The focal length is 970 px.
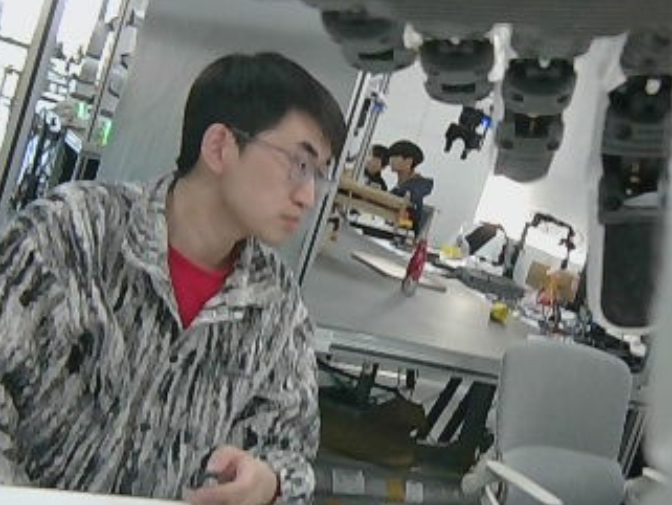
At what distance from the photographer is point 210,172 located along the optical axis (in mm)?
1226

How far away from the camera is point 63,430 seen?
3.779 ft

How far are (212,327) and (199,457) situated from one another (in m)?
0.159

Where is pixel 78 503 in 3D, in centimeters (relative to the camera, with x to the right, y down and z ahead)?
(-25.0, 24.6, 98.0)

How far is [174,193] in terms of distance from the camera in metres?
1.260

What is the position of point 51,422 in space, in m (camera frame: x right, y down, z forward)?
(-0.323, 0.194, 1.147)

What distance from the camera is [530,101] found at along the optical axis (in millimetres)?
191

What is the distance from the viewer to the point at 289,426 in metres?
1.263

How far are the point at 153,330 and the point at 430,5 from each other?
1108mm

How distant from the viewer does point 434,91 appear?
0.697 ft

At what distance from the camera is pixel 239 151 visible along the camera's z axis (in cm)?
120.1

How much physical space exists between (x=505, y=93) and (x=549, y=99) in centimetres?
1.0

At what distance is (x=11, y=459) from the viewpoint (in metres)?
1.113

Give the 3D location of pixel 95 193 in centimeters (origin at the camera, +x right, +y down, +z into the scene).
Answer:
(-29.1, -7.1, 122.1)

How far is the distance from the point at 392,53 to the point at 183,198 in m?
1.082

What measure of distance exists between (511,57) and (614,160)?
28mm

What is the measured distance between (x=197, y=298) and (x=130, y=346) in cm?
11.0

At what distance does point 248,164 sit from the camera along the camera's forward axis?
47.22 inches
